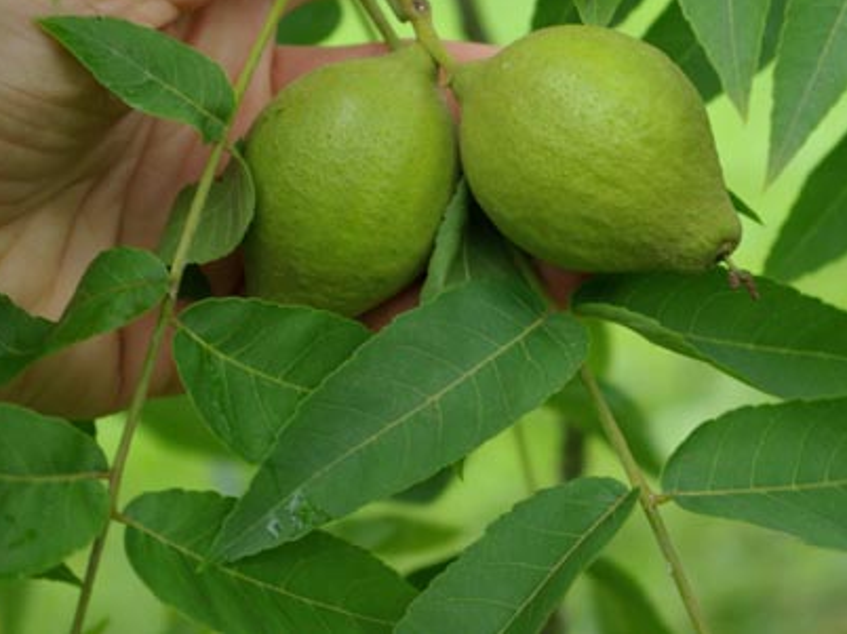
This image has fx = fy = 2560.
Any idea how wide the green walnut fruit at column 595, row 154 is? (in cm) Round it. Leave out the unit.
4
How far away does the green walnut fruit at column 595, row 154 sit from the point where this was shot? (in cm) Round it. Leave out the unit.
47
